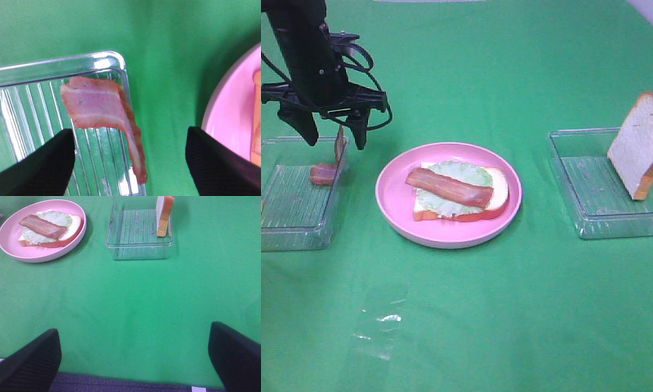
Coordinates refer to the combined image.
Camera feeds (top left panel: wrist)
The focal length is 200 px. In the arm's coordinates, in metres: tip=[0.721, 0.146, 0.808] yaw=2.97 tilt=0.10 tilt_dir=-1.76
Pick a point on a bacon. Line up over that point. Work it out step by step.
Bacon: at (98, 108)
Spot straight below the gripper: (128, 109)
Gap right in the image ~ -0.028 m
Gap up in the image ~ -0.005 m
Image right, in the arm's axes = (cos(yaw), sin(yaw)) = (cos(2.97), sin(2.97)) = (-0.985, 0.171)
Image up, in the arm's axes = (-sin(yaw), cos(yaw)) = (-0.171, -0.985)
Move = gap right * image right + gap up * image up = -0.028 * (-0.985, 0.171) + (-0.005) * (-0.171, -0.985) = (0.028, 0.000) m
Target = tip + move = (0.721, 0.146) + (0.028, 0.000) = (0.749, 0.146) m
Distance to move = sqrt(0.028**2 + 0.000**2) = 0.028 m
Lined up before moving (within 0.02 m)? 0.028 >= 0.02, so no
